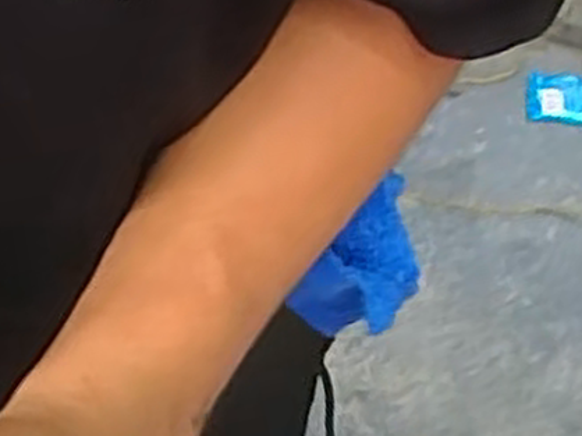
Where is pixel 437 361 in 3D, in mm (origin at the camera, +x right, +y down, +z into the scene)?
(173, 170, 1297)

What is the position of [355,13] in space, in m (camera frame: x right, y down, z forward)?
(0.021, -0.065, 0.348)

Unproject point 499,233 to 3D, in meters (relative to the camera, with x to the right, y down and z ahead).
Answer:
(0.264, 0.019, 1.406)

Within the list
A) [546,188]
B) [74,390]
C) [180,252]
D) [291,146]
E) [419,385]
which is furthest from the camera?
[546,188]

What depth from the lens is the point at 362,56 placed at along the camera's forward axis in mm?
350

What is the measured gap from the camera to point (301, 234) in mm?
339

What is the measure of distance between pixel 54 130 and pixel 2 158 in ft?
0.060

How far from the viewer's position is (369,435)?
1.259m

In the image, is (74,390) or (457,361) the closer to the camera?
(74,390)

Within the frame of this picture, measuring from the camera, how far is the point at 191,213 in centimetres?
31.0

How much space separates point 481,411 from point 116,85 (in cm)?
106.4

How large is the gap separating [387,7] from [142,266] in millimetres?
119

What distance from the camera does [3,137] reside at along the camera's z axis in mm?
304

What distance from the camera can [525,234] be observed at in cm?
141.7

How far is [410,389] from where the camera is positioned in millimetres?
1262

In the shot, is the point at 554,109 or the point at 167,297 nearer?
the point at 167,297

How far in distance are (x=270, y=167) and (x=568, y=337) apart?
3.561 feet

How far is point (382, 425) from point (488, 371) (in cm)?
15.1

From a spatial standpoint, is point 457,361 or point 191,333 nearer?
point 191,333

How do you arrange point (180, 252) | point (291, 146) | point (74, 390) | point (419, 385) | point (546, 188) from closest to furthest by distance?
point (74, 390) < point (180, 252) < point (291, 146) < point (419, 385) < point (546, 188)

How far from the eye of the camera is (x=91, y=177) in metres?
0.325

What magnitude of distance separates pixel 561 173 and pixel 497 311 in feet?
0.768

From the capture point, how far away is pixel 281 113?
1.095 feet
